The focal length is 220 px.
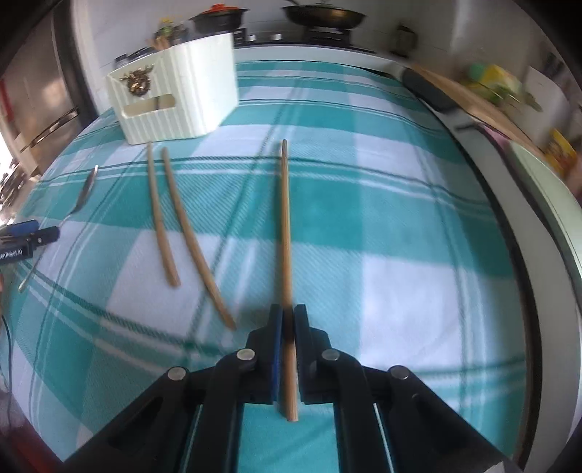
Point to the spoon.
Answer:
(82, 196)

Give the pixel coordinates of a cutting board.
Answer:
(479, 106)

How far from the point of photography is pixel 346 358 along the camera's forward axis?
2.72 inches

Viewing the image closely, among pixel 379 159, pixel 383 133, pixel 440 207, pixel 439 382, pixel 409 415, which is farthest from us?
pixel 383 133

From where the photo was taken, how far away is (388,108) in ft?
0.954

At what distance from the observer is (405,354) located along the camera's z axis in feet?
0.362

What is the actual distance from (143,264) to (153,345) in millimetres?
63

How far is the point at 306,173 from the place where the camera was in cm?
19.2

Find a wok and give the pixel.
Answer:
(323, 16)

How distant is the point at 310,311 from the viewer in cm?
12.8

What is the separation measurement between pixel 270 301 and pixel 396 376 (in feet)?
0.284

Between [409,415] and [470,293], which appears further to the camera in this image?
[470,293]

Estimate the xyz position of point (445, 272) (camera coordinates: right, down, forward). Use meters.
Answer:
(0.120, 0.016, 0.138)

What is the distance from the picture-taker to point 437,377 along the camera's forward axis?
0.099 meters

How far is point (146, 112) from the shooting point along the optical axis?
0.200m

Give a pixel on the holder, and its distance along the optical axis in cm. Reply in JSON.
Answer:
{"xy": [178, 95], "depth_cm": 18.1}

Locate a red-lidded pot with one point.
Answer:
(218, 16)

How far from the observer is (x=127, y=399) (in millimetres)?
92

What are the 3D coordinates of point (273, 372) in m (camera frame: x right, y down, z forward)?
(-0.004, 0.040, 0.066)

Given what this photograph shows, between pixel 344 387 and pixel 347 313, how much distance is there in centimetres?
7.3

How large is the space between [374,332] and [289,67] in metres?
0.608
